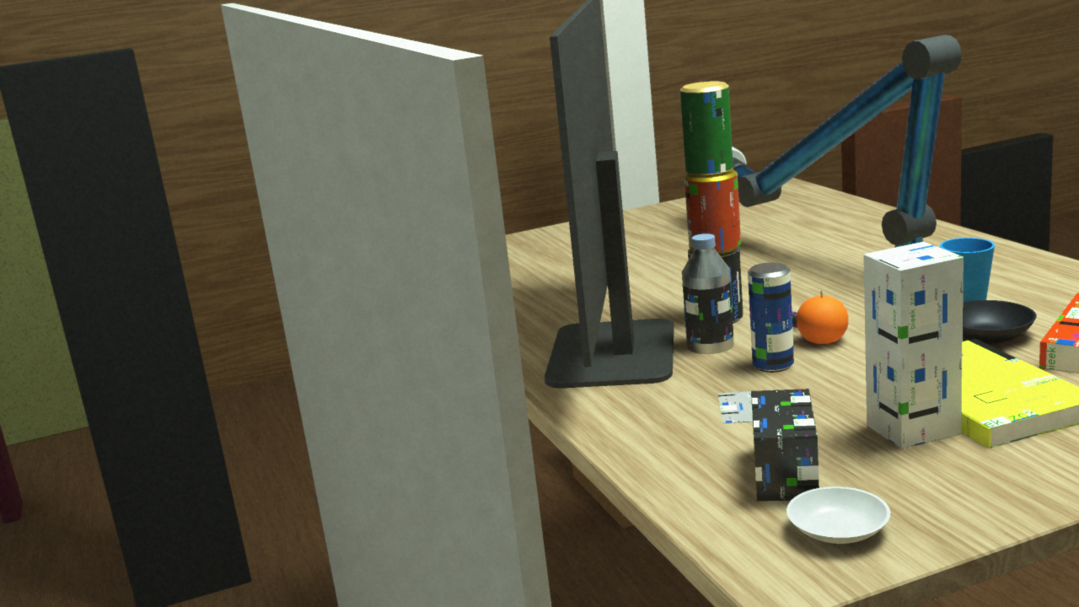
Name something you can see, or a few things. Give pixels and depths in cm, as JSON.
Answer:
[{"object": "bowl", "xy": [995, 320], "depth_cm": 150.4}, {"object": "bottle", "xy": [707, 299], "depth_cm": 150.0}]

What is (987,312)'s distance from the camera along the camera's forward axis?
151.4cm

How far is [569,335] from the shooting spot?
1.63 m

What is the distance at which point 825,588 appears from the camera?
0.99 m

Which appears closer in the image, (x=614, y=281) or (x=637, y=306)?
(x=614, y=281)

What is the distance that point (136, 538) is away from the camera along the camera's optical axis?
107.02 inches

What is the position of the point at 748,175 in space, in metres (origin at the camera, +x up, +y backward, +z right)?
(0.216, -1.902, 0.353)

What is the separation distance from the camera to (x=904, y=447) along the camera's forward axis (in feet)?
3.97

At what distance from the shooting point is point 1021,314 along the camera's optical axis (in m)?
1.48

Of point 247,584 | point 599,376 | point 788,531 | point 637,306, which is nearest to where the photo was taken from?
point 788,531

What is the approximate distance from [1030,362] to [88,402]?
204.7cm

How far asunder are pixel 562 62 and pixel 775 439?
0.44 meters

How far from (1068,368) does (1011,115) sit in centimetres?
387.2

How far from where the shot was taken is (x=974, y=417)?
1.21m

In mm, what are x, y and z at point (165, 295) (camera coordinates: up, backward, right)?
(18, -2592, -862)

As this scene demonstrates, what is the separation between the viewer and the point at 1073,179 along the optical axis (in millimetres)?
5036

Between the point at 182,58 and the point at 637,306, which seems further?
the point at 182,58

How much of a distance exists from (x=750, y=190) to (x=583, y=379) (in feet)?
1.95
